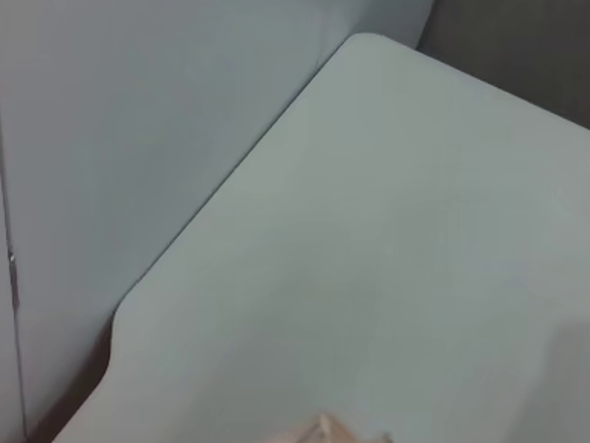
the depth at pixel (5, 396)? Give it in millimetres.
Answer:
507 mm
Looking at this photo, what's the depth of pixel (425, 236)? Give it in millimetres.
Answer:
698 mm
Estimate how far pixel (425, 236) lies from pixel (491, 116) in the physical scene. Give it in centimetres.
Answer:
15.0 cm
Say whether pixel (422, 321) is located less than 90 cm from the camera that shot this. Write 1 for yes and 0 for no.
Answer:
1
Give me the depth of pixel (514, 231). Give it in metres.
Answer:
0.715 m
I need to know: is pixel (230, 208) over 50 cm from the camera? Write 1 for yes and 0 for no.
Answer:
1
